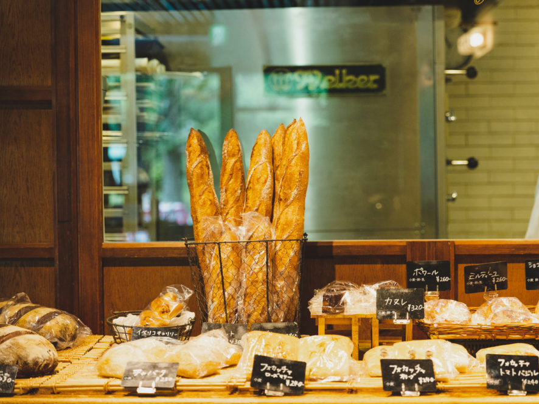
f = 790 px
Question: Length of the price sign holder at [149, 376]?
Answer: roughly 0.12 m

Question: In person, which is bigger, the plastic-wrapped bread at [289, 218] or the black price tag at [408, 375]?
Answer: the plastic-wrapped bread

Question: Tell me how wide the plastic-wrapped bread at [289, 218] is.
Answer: roughly 0.08 m

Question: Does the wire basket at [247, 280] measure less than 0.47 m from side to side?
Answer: yep

